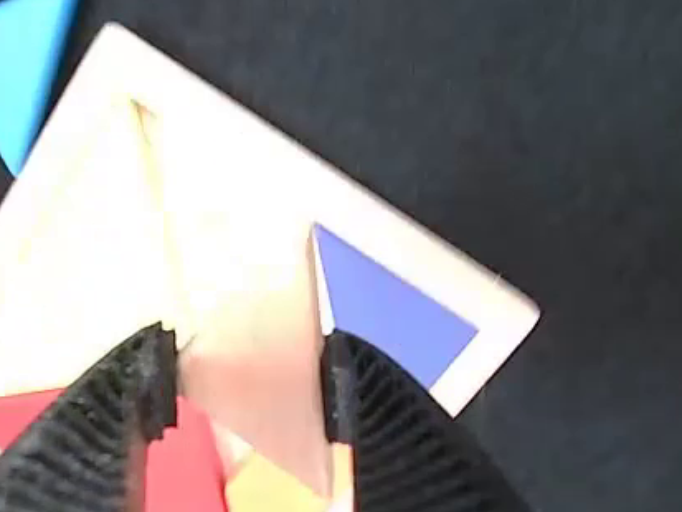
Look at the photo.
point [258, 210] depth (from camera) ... 18.3 cm
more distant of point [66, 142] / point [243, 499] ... point [243, 499]
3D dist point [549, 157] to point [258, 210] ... 7.1 cm
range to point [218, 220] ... 18.4 cm
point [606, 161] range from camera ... 18.6 cm
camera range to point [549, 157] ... 18.5 cm
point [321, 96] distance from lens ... 17.8 cm
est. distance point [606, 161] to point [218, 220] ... 9.5 cm
